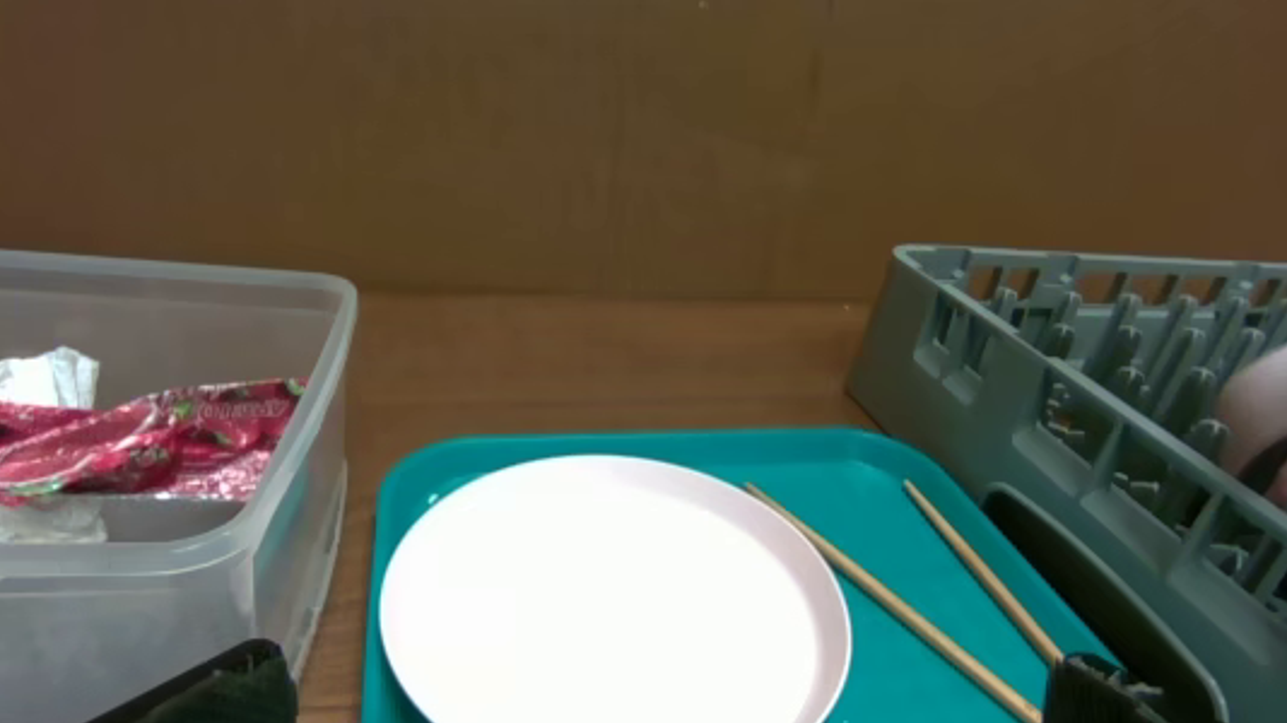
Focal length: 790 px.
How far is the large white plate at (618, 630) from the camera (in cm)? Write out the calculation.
True span ~ 18.4 cm
Opposite edges: (382, 631), (849, 631)
Span in pixels = 849 - 382 = 467 px
Distance from the camera = focal length * true span / span in pixels = 790 * 18.4 / 467 = 31.1 cm
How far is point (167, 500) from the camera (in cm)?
30.7
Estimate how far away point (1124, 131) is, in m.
0.687
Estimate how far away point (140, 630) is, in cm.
20.1
